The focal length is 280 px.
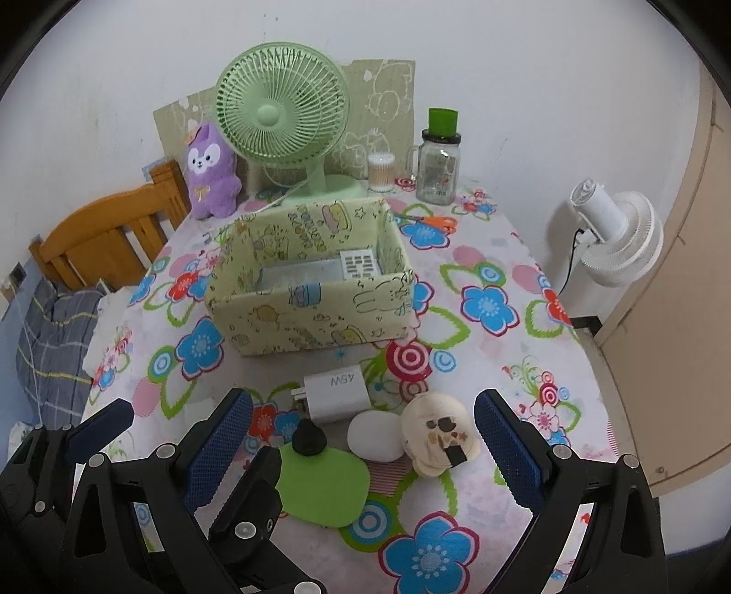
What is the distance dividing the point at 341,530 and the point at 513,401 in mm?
208

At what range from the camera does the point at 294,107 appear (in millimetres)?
291

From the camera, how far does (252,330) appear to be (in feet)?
0.86

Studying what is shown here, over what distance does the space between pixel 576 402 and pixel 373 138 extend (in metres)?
0.60

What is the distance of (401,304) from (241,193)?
0.55 meters

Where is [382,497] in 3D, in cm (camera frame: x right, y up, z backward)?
(1.6, -15.9, -20.5)

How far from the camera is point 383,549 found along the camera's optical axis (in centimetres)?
17.3

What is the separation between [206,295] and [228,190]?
0.38 m

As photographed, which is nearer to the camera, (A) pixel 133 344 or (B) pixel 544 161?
(A) pixel 133 344

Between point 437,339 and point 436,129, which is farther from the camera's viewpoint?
point 436,129

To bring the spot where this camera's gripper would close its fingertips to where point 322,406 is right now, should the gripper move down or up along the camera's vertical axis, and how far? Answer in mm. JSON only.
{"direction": "down", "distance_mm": 46}

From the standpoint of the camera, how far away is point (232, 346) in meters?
0.28

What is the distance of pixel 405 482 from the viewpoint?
213 mm

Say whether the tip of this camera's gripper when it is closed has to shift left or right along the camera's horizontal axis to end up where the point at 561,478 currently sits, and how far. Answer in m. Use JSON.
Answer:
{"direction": "right", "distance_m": 0.052}

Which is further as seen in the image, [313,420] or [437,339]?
[437,339]

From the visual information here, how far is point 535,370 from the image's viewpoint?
0.27 m

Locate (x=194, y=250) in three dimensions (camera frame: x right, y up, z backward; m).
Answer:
(-0.323, 0.119, -0.459)

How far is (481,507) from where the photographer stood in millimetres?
189

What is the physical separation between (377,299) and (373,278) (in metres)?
0.02

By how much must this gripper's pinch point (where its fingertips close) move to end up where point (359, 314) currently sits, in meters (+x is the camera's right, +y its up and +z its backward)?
(-0.005, 0.036, -0.131)

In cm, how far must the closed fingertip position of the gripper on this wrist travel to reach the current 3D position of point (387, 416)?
12.7

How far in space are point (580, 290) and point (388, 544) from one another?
3.995ft

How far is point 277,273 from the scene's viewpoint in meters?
0.38

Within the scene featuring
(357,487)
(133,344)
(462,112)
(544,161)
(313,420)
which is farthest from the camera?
(544,161)

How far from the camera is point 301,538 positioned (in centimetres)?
18.1

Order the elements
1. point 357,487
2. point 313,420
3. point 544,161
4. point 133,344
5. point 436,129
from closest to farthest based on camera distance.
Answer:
point 357,487, point 313,420, point 133,344, point 436,129, point 544,161

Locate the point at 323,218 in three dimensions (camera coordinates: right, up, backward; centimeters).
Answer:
(-5.1, 12.0, -34.0)
